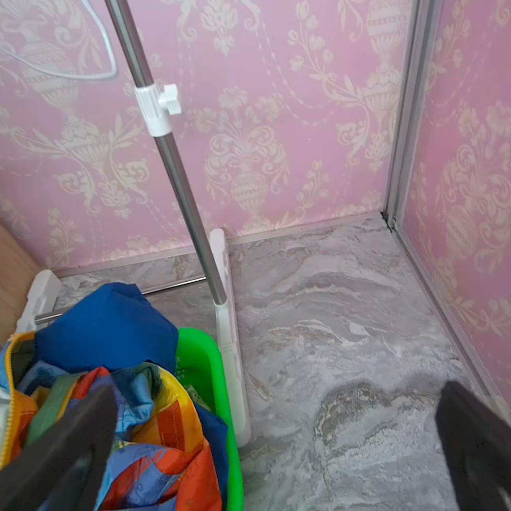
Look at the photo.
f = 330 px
**Is the gripper to the left of the green basket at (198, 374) in the image? (Y/N)**
N

**Still short of the green basket after the jaws advance 52cm straight ahead? (Y/N)**
N

